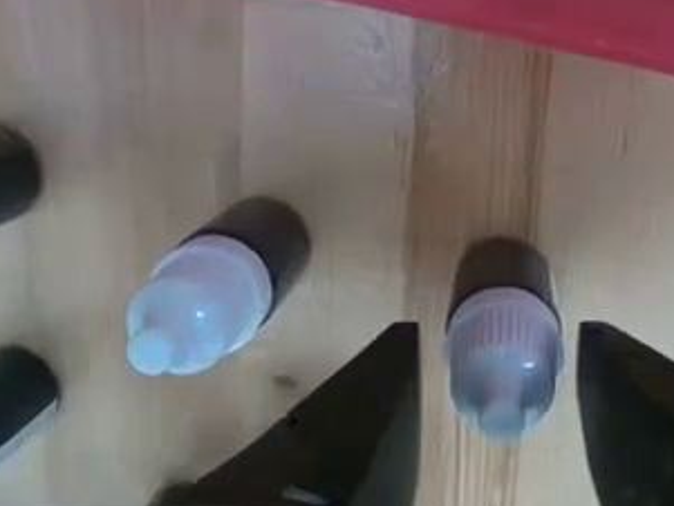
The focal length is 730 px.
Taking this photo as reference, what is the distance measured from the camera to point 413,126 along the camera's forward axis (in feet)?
0.426

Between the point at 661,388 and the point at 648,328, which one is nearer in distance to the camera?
the point at 661,388

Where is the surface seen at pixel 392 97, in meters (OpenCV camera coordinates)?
(0.010, -0.028, 0.129)

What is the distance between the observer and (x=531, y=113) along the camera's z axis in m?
0.125

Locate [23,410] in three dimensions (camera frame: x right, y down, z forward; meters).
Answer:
(-0.060, 0.031, 0.152)

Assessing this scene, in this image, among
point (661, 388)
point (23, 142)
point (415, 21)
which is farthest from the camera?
point (23, 142)

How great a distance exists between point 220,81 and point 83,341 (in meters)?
0.062

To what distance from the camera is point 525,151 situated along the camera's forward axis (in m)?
0.127

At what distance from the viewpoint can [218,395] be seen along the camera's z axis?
156 mm

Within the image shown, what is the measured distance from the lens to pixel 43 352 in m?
0.161

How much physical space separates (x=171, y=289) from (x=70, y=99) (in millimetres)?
57

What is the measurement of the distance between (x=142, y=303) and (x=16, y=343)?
0.232 ft

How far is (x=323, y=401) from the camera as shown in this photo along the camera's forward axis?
0.259ft

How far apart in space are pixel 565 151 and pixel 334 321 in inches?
2.17

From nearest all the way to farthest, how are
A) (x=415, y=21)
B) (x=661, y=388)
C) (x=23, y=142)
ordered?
1. (x=661, y=388)
2. (x=415, y=21)
3. (x=23, y=142)

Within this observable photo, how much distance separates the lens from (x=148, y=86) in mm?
138

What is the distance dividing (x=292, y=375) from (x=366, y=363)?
6.3 centimetres

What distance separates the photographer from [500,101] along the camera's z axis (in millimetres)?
125

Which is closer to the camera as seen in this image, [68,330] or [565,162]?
[565,162]

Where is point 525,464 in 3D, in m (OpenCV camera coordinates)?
(0.039, 0.043, 0.146)

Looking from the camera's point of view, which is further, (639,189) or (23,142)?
(23,142)

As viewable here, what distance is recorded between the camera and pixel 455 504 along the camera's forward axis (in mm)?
152

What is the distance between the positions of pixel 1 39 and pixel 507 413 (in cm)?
11.3
